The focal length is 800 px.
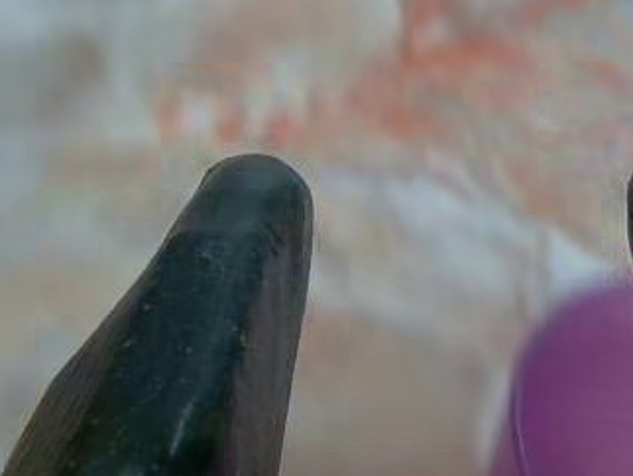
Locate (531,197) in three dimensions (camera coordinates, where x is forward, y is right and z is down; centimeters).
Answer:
(29.2, 8.1, -1.5)

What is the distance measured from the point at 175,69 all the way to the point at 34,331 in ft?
0.431

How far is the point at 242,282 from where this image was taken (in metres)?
0.072

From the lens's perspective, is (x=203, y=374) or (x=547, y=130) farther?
(x=547, y=130)

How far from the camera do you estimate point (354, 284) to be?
25.7cm

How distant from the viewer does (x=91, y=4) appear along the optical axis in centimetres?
35.3

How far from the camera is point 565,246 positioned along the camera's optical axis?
0.905 ft

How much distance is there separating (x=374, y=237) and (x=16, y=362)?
0.113 m

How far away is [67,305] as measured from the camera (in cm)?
24.3

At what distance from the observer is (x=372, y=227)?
27.5cm

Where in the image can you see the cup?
(588, 473)

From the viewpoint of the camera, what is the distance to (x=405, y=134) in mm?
312

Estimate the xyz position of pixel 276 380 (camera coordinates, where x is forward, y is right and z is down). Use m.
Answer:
(0.079, -0.004, 0.013)

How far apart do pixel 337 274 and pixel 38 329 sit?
8.8cm

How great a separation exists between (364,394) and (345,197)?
0.080 m

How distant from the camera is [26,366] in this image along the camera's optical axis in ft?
0.749

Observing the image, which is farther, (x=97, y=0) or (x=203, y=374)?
(x=97, y=0)

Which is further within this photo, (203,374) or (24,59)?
(24,59)
